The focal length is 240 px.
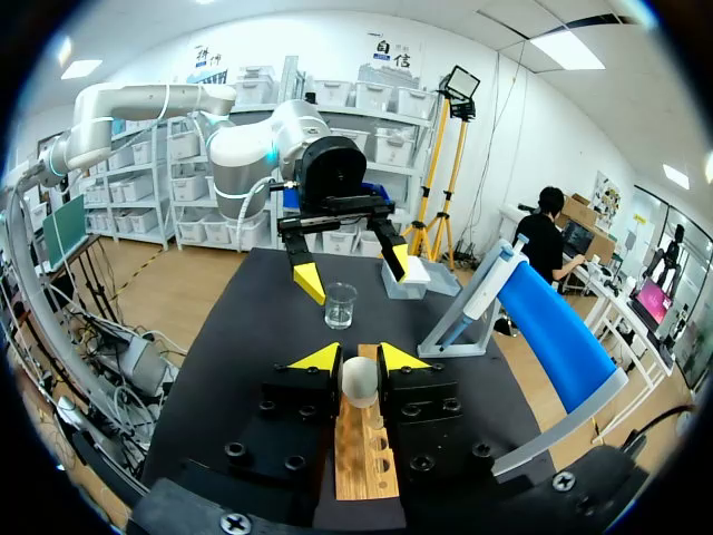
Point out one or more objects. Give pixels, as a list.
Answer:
- stopper (360,381)

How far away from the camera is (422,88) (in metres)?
1.806

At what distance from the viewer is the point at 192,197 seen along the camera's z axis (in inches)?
67.90

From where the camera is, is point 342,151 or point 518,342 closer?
point 342,151

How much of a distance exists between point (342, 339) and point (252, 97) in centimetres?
196.9

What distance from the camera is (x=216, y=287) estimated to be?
1.624 meters

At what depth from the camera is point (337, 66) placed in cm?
167.3

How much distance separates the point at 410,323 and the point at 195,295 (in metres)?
1.710

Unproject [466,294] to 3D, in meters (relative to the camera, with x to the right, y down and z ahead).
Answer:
(0.179, 0.058, 0.372)

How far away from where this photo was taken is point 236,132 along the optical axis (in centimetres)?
29.7

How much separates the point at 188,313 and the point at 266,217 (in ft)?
3.746

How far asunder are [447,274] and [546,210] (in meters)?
1.234

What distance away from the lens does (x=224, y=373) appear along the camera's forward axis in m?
0.339

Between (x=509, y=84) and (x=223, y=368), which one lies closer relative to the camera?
(x=223, y=368)

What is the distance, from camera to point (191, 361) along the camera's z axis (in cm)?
33.5

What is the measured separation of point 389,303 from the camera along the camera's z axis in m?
0.594

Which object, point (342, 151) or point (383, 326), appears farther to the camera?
point (383, 326)

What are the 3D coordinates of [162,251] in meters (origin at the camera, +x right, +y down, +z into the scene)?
(-2.193, -0.107, 1.900)
